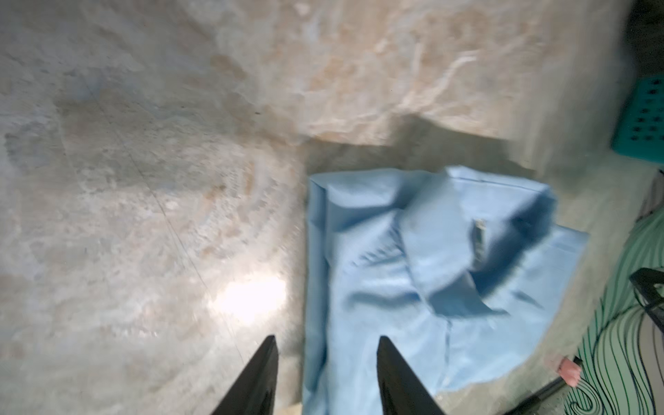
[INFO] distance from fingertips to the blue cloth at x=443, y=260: 10 centimetres
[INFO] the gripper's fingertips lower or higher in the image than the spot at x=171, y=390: higher
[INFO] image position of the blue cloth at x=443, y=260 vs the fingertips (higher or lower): higher
